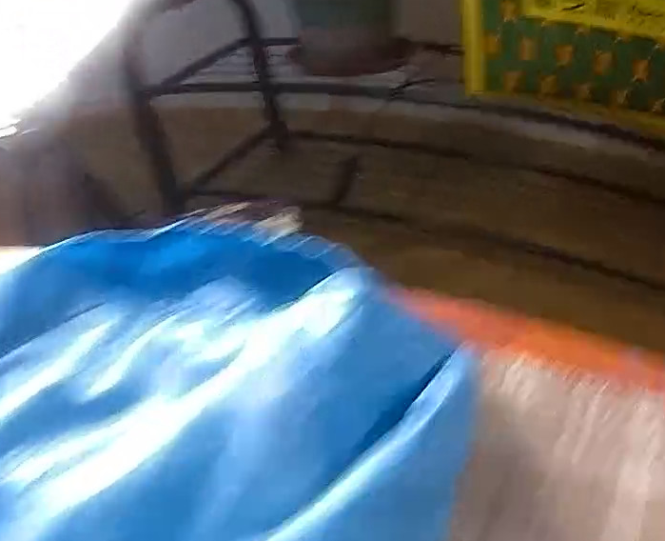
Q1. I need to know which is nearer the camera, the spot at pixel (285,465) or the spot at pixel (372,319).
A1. The spot at pixel (285,465)

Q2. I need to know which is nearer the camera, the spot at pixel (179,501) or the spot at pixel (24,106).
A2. The spot at pixel (179,501)

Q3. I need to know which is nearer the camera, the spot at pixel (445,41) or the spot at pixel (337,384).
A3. The spot at pixel (337,384)

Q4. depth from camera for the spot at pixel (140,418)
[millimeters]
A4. Approx. 188 millimeters

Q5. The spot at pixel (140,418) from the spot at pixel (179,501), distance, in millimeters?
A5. Approx. 49 millimeters

